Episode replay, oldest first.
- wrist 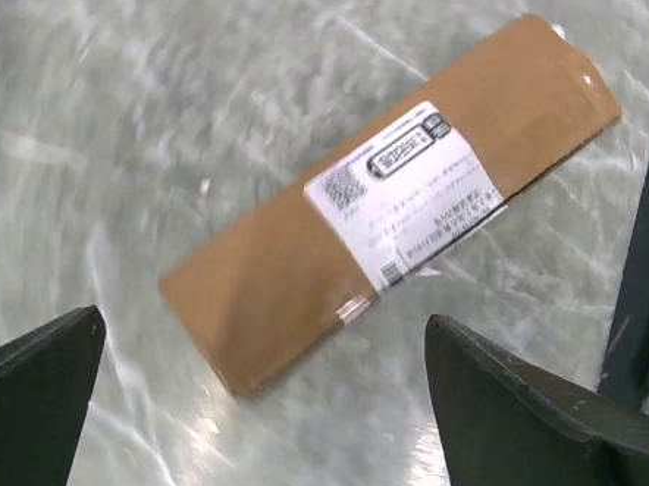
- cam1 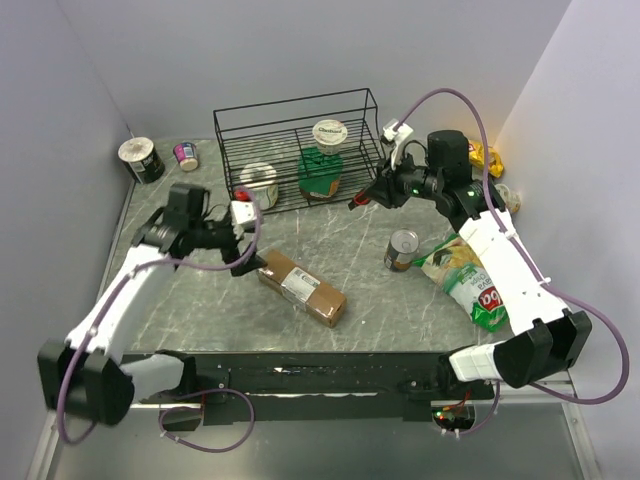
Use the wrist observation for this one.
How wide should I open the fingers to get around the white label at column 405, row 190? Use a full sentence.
The white label at column 405, row 190 has a width of 7.5 cm.
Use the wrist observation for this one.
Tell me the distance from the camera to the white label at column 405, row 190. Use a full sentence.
The camera sees the white label at column 405, row 190 at a depth of 26.8 cm.
